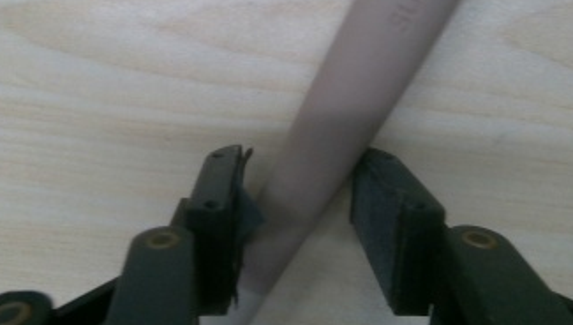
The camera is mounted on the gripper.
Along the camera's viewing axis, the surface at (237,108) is 11.5 cm out.
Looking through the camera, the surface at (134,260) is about 6.2 cm away.
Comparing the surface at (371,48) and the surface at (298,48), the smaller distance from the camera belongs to the surface at (371,48).
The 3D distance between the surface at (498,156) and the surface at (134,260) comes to 10.1 cm.
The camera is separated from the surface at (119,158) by 12.0 cm.
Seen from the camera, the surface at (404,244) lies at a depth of 7.2 cm.
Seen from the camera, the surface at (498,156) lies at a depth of 11.3 cm.
